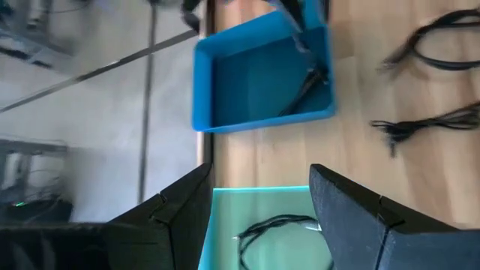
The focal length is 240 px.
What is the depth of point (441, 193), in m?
0.30
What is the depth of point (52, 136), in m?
2.94
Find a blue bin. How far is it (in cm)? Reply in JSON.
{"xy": [247, 75], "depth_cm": 48.8}
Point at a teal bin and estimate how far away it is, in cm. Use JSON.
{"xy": [256, 190], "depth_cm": 43.6}
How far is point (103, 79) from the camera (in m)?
2.59
